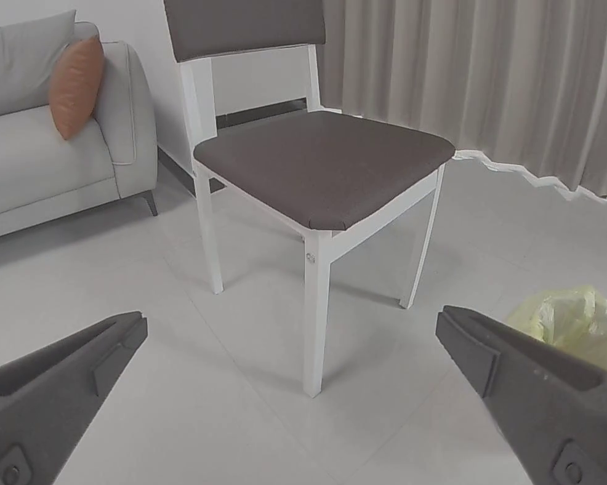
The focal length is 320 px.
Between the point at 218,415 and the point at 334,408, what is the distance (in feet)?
0.73

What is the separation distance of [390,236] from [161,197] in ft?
2.94

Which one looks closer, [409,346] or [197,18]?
[197,18]

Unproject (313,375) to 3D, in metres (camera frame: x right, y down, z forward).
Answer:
(0.021, 0.251, 0.604)

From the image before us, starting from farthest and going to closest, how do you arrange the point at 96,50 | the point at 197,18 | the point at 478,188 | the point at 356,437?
1. the point at 478,188
2. the point at 96,50
3. the point at 356,437
4. the point at 197,18

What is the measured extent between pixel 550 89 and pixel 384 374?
1.37m

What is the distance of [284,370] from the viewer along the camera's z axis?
0.69 meters

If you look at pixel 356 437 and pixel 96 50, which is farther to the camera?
pixel 96 50

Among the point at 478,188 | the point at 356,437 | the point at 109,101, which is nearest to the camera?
the point at 356,437

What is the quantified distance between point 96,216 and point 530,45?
6.530 feet

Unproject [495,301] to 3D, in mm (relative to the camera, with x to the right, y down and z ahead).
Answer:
(516, 182, 817)

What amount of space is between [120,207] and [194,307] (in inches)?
24.79

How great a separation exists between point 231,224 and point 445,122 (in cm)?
132.2

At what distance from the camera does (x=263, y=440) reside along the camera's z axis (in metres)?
0.57

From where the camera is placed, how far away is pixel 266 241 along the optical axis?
40.78 inches

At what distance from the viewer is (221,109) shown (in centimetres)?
182.1

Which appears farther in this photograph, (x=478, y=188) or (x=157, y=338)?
(x=478, y=188)

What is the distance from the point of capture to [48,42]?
3.001 feet

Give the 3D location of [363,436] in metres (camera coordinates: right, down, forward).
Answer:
(0.114, 0.369, 0.578)

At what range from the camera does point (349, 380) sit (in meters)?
0.67

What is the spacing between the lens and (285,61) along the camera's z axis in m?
1.91

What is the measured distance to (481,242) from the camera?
1.02 metres

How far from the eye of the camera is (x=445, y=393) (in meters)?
0.64
